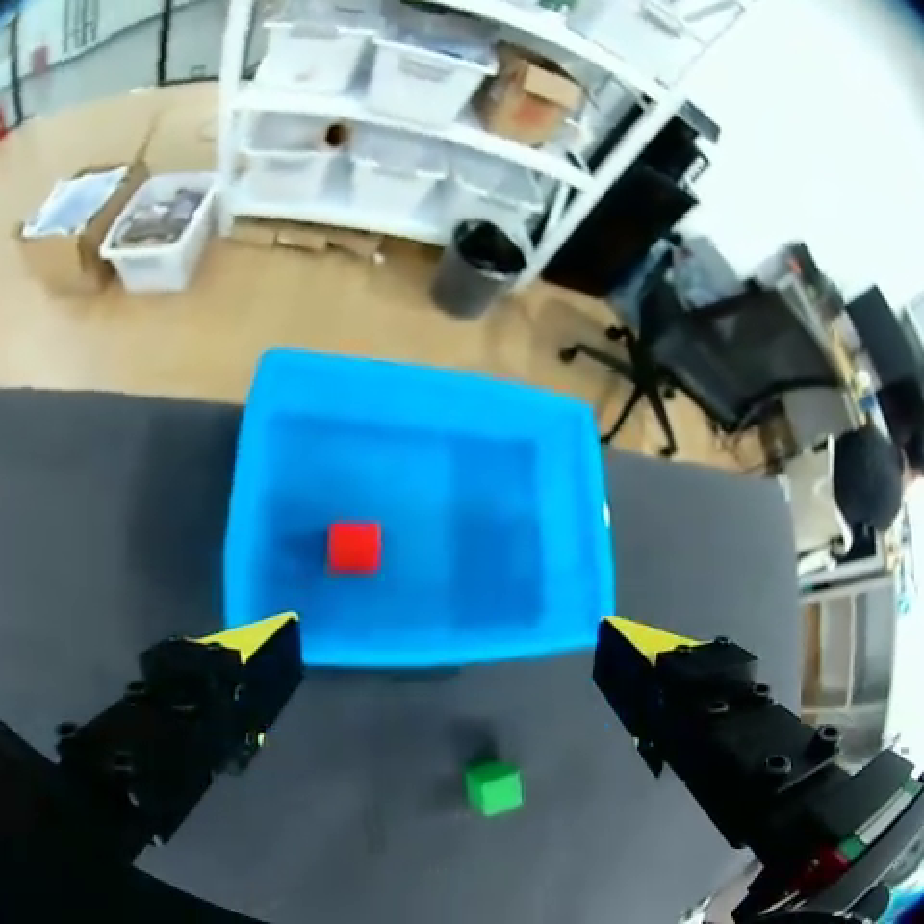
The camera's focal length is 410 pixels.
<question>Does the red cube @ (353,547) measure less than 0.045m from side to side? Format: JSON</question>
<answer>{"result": true}</answer>
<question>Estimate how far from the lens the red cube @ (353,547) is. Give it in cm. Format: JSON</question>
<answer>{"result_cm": 23.4}</answer>
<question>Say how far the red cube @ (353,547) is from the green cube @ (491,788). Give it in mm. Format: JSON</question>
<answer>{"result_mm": 193}</answer>
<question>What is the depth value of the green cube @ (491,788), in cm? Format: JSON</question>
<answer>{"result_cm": 21.5}</answer>
